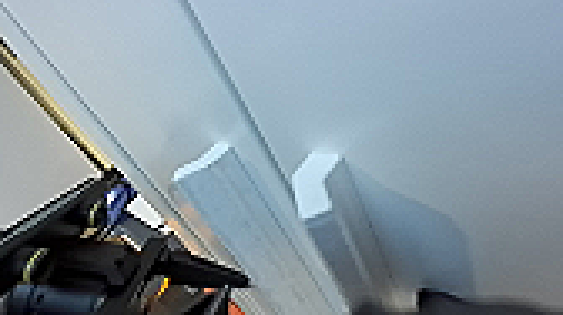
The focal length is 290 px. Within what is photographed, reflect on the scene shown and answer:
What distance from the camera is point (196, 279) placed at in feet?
0.821
